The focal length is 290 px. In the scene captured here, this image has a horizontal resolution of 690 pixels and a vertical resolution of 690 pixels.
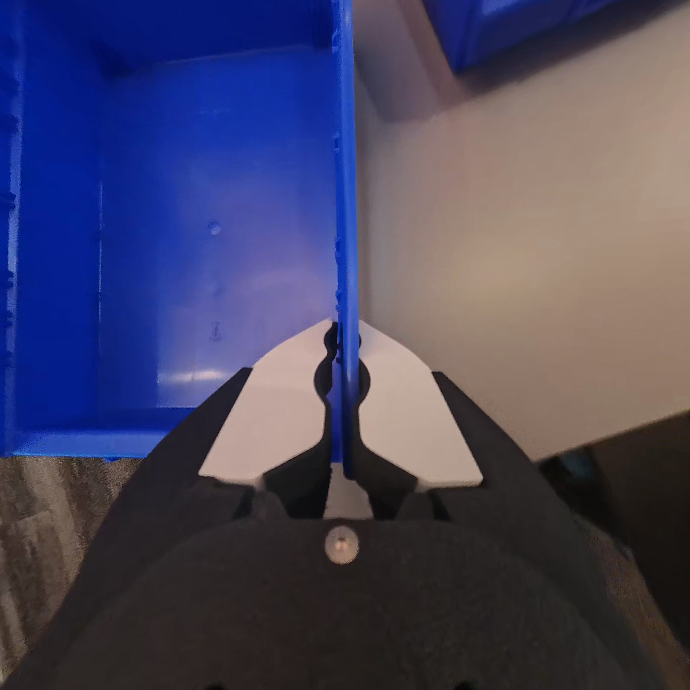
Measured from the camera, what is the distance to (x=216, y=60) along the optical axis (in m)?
0.213

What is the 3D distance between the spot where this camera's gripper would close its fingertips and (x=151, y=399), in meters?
0.161

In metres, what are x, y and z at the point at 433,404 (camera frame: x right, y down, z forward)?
(0.025, 0.017, 0.083)

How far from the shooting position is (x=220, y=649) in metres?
0.039

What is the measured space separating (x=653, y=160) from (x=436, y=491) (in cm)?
26.4

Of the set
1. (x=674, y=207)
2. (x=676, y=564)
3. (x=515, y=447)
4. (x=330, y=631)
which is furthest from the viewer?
(x=676, y=564)

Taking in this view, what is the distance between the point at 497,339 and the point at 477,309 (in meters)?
0.024

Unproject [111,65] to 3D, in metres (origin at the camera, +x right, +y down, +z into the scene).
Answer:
(-0.174, -0.208, 0.216)

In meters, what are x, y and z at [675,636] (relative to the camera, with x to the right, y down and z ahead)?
(0.260, 0.229, 0.227)

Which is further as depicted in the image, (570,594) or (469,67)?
(469,67)

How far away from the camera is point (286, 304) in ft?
0.670

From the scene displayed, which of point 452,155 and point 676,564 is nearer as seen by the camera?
point 452,155

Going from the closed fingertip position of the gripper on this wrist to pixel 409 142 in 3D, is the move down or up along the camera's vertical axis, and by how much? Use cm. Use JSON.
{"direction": "up", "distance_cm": 13.2}

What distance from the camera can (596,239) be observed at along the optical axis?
18.8 centimetres

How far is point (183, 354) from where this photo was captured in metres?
0.209

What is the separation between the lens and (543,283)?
0.625 feet

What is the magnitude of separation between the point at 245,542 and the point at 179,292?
206 mm

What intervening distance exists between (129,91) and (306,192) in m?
0.160

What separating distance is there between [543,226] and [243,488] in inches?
9.01

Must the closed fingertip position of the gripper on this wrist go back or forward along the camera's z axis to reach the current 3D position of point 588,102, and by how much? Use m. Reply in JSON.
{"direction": "forward", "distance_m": 0.048}

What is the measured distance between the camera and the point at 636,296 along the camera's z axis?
0.184 metres

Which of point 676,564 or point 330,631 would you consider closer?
point 330,631

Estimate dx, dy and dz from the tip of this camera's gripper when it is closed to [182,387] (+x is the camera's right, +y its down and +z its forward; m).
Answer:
(-0.116, 0.040, 0.065)

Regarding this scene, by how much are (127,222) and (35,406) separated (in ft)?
0.451

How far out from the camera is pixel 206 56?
21.3cm

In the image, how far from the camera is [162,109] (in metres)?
0.216

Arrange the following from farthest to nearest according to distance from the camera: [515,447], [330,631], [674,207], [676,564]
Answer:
[676,564], [674,207], [515,447], [330,631]
